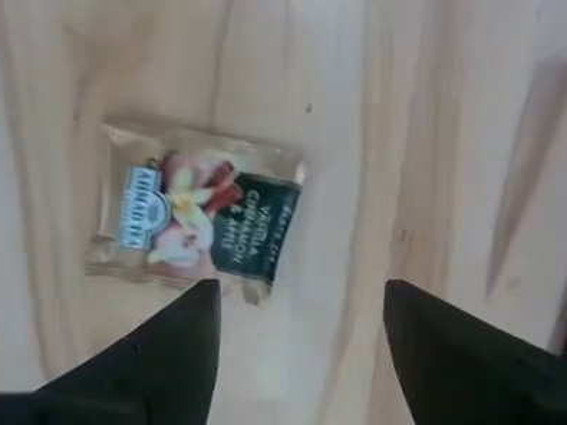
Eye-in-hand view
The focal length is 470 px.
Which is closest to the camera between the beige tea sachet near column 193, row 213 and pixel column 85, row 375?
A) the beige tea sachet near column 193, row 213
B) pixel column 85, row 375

B

